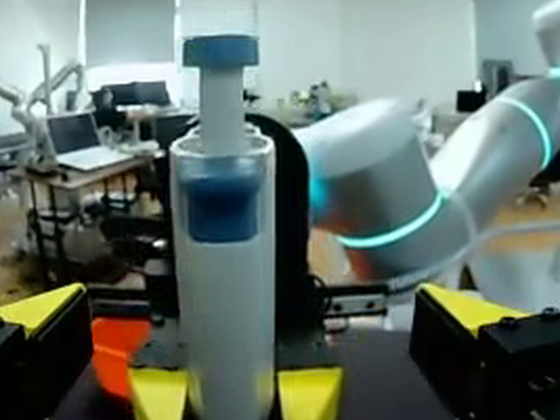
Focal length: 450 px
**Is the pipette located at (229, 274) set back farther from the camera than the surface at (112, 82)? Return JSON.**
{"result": false}

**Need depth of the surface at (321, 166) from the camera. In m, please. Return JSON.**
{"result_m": 0.35}

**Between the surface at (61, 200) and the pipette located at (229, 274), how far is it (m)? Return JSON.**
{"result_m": 3.11}

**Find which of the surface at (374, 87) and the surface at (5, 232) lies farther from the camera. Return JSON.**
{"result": "surface at (374, 87)"}

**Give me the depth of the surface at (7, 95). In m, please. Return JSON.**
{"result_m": 2.35}

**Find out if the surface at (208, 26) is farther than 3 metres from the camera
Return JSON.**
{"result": true}

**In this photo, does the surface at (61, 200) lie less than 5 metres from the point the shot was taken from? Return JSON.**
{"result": true}

